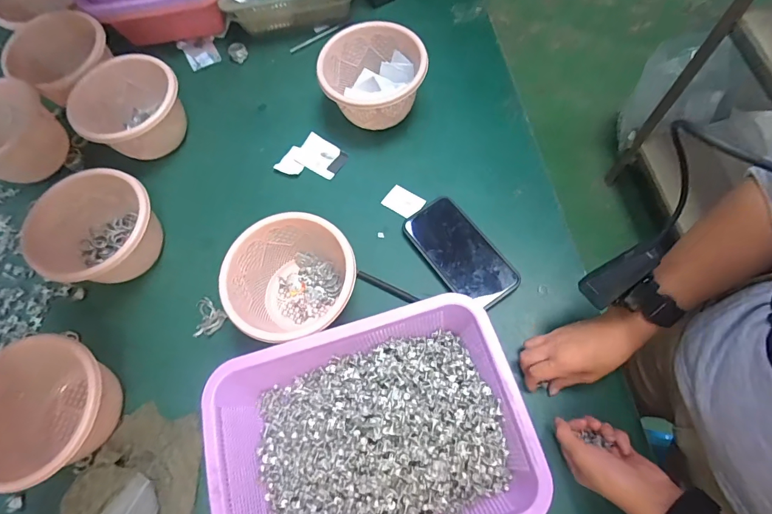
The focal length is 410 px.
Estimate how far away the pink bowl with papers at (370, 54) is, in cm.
59.2
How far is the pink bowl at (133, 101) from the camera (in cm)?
60.3
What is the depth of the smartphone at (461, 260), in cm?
53.4
